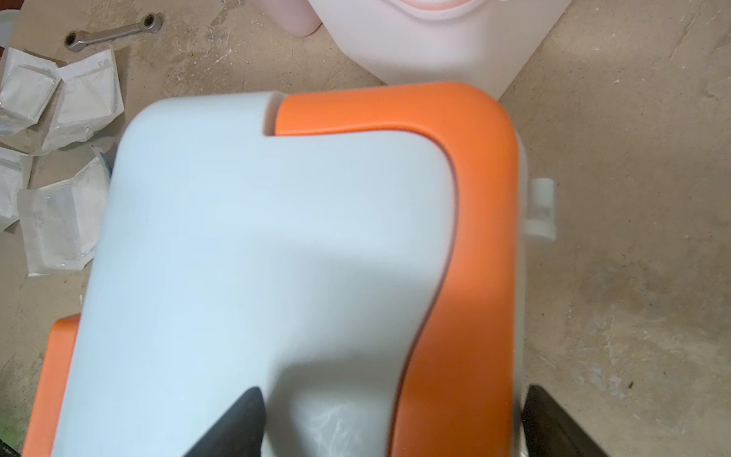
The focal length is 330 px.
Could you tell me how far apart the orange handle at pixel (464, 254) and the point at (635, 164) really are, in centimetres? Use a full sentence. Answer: Measured point to point, the orange handle at pixel (464, 254) and the point at (635, 164) are 20.0 centimetres apart.
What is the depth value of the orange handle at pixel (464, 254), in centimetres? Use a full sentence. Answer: Seen from the camera, the orange handle at pixel (464, 254) lies at a depth of 8.7 centimetres.
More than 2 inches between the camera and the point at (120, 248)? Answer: yep
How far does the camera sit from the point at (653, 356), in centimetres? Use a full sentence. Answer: The point at (653, 356) appears at a camera distance of 19.0 centimetres.
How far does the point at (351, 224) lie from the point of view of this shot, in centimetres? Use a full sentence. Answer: The distance from the camera to the point at (351, 224) is 9.8 centimetres.
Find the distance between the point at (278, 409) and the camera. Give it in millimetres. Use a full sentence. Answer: The point at (278, 409) is at a depth of 98 millimetres.
